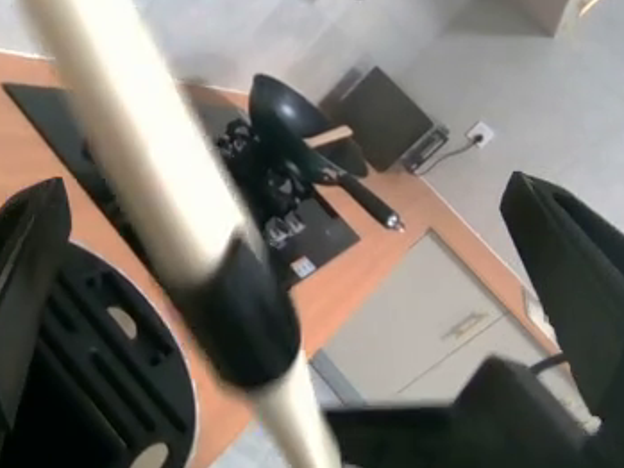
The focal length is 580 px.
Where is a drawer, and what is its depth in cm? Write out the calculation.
Location: (430, 309)
Edge pixels: (348, 378), (468, 271)
Size in the image = √((468 - 348)² + (378 - 271)²) = 161 px
Actual size ≈ 60.8 cm
Distance = focal length × actual size / size in the image = 580 × 60.8 / 161 = 219.0 cm
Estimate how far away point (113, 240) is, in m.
0.657
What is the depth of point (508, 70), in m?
2.049
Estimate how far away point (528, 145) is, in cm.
203.7
